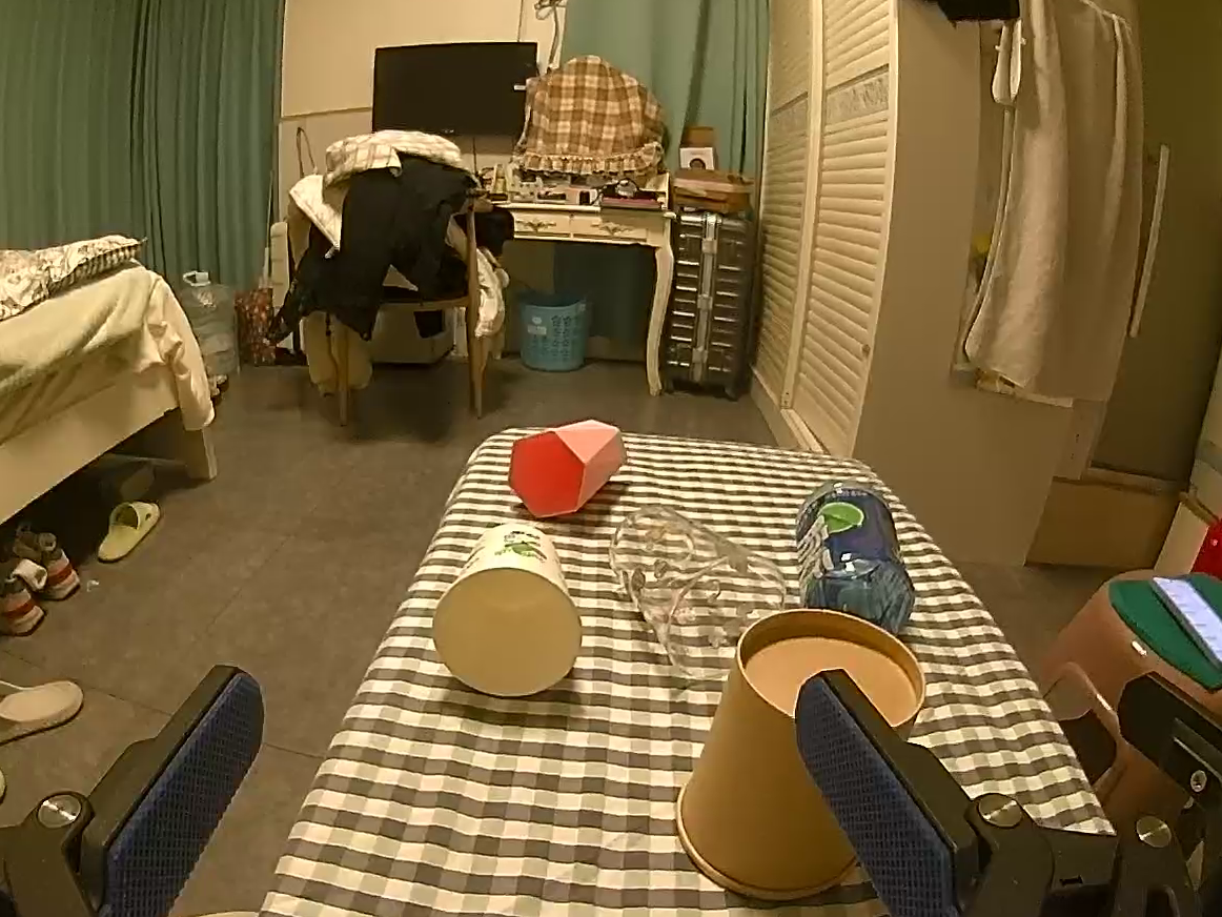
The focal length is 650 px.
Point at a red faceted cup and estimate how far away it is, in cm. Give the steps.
Pixel: (564, 465)
Edges: (557, 427), (578, 510)
Span in pixels = sqrt((578 - 557)^2 + (510 - 427)^2) = 86 px
Real span ≈ 6.1 cm
Depth = focal length * real span / span in pixels = 650 * 6.1 / 86 = 46.1 cm
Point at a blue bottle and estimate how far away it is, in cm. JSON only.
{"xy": [852, 553], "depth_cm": 33.0}
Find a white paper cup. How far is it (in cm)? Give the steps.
Pixel: (507, 624)
Edges: (433, 639), (568, 591)
Span in pixels = sqrt((568 - 433)^2 + (639 - 591)^2) = 143 px
Real span ≈ 6.9 cm
Depth = focal length * real span / span in pixels = 650 * 6.9 / 143 = 31.4 cm
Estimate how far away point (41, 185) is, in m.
2.195
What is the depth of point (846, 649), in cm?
22.5
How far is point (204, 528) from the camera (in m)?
1.437
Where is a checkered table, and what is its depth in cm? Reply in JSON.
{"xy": [553, 872], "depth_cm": 21.8}
